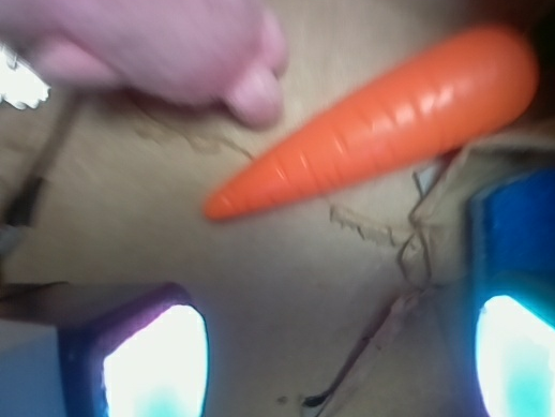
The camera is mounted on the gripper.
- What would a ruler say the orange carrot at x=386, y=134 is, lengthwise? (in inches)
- 3.8 in
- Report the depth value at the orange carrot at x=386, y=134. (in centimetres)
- 8.8 cm
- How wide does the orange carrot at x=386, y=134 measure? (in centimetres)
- 2.3 cm
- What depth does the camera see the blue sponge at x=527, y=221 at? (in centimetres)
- 10.0 cm
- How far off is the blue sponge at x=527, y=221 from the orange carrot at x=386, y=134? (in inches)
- 2.0 in
